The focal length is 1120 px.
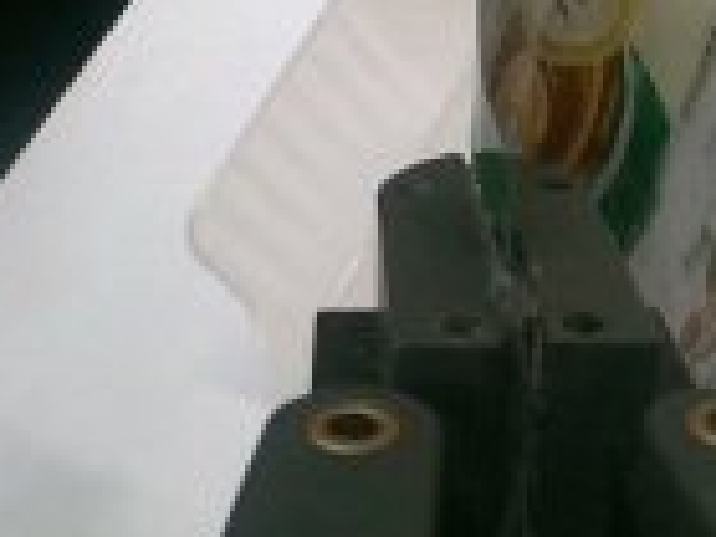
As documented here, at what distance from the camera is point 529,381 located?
81 mm

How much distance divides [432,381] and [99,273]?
0.452 m

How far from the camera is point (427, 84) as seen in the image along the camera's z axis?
1.256 ft

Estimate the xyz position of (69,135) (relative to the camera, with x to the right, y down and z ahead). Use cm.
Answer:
(-15.6, -7.3, 60.3)

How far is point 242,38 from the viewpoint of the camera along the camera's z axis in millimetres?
562

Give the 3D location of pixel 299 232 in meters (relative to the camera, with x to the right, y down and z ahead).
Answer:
(-0.019, -0.012, 0.360)

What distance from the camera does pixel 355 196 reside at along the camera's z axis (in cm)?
37.2

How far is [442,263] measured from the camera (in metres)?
0.096

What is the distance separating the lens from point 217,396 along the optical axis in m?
0.428

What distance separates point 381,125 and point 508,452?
300 millimetres

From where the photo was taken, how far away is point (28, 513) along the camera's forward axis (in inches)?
17.83

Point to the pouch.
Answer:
(626, 94)

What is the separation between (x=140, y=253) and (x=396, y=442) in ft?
1.464

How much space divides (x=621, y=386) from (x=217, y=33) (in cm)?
52.2

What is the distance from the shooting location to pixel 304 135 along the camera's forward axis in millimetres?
359
